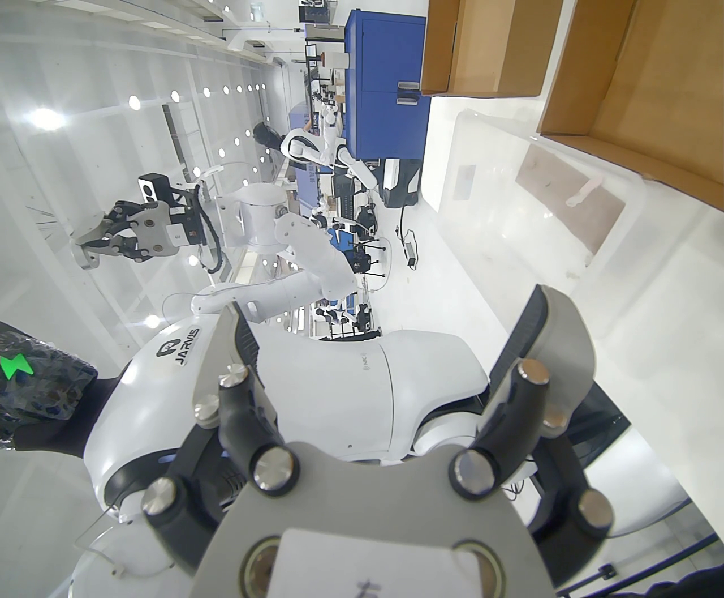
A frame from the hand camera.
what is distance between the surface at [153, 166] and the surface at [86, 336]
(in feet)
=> 9.8 feet
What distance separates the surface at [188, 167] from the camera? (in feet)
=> 17.1 feet
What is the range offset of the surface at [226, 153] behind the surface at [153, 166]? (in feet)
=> 6.7 feet
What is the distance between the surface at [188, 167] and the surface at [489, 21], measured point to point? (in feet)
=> 21.4 feet
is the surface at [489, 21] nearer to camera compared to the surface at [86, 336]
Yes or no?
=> Yes
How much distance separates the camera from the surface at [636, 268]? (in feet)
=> 0.9 feet
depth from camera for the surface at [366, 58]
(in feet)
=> 3.8 feet
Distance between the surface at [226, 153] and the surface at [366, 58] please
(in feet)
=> 22.2 feet
